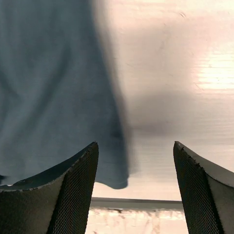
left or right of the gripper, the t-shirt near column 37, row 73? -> left
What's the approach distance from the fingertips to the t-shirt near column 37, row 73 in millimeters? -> around 46 millimeters
